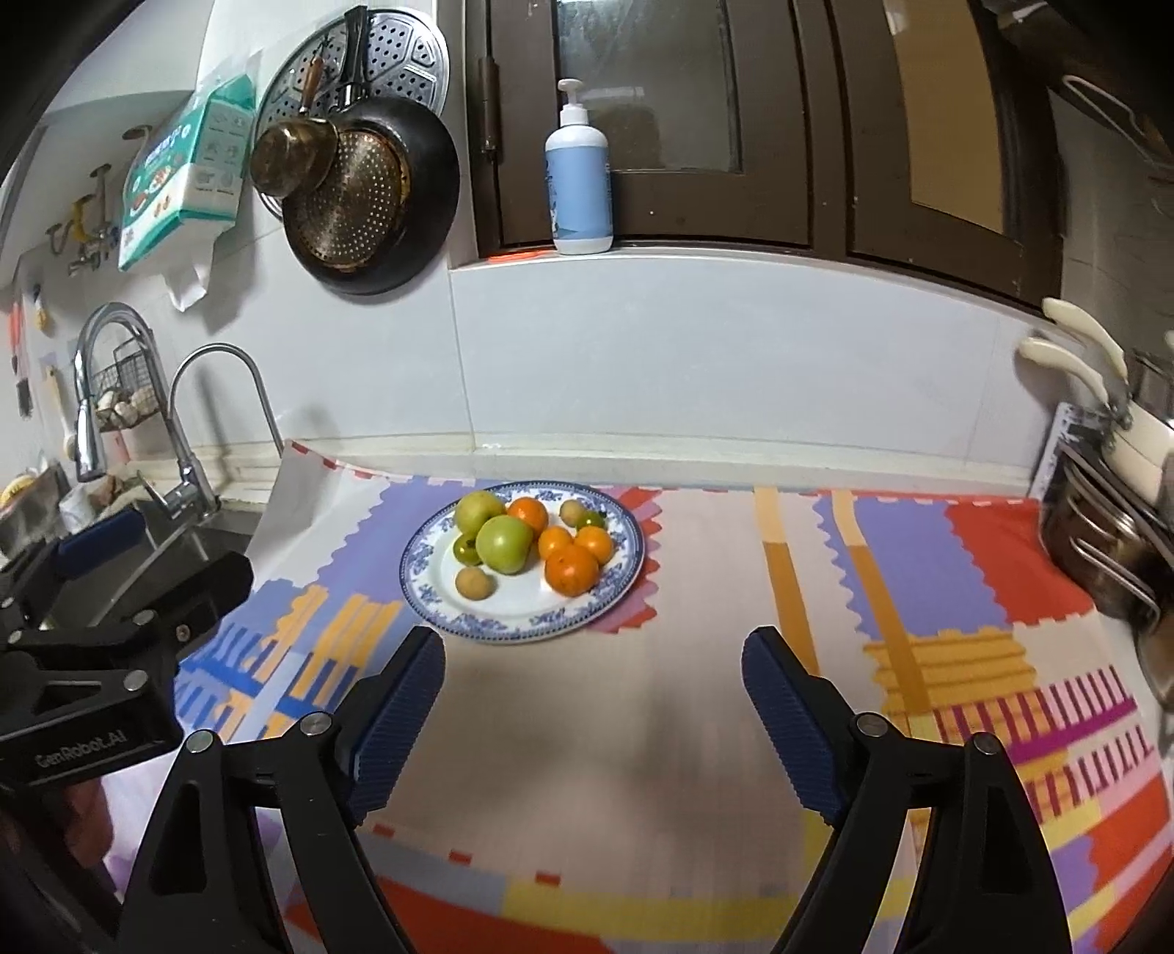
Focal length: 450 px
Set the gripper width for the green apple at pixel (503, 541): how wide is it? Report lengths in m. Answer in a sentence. The physical width of the green apple at pixel (503, 541) comes out to 0.046 m.
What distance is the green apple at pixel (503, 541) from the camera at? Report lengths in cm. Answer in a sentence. Relative to the camera, the green apple at pixel (503, 541) sits at a depth of 36.1 cm.
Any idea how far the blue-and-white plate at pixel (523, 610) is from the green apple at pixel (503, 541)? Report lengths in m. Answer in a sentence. The segment joining the blue-and-white plate at pixel (523, 610) and the green apple at pixel (503, 541) has a length of 0.059 m.
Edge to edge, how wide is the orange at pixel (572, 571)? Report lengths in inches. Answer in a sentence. The estimated width of the orange at pixel (572, 571) is 1.6 in.
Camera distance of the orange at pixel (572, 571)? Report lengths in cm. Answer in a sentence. The orange at pixel (572, 571) is at a depth of 34.0 cm.
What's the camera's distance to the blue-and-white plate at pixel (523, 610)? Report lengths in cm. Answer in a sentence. The blue-and-white plate at pixel (523, 610) has a depth from the camera of 34.3 cm.
